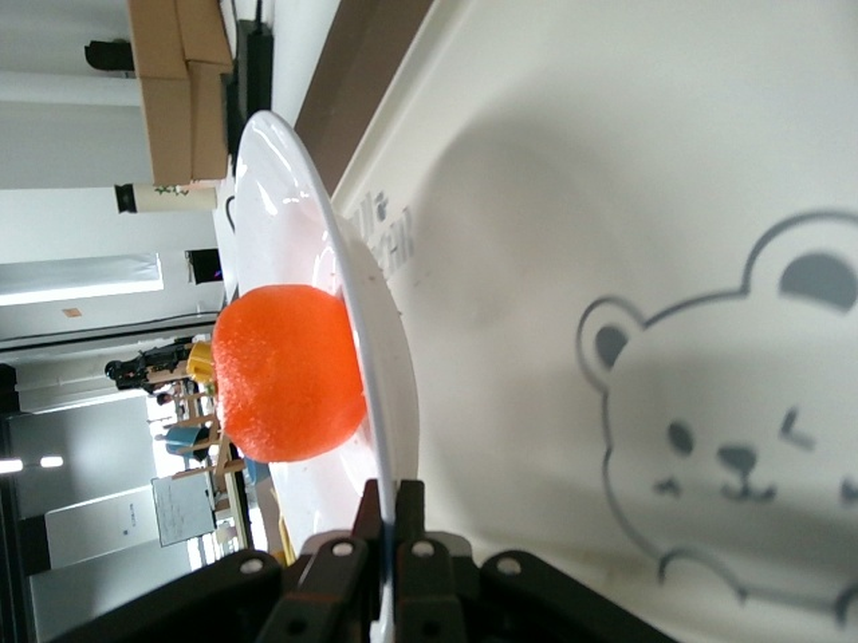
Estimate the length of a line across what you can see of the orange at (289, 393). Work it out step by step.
Real size ≈ 6.4 cm
Opposite edges: (270, 285), (301, 458)
Apparent size = sqrt((301 - 270)^2 + (458 - 285)^2) = 176 px
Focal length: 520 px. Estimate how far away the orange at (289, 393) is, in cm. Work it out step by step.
Distance = focal length * real size / apparent size = 520 * 6.4 / 176 = 18.9 cm
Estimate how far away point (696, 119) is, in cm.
13.6
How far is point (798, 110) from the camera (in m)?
0.11
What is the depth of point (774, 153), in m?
0.12
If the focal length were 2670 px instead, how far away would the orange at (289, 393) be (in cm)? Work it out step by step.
Distance = focal length * real size / apparent size = 2670 * 6.4 / 176 = 97.1 cm
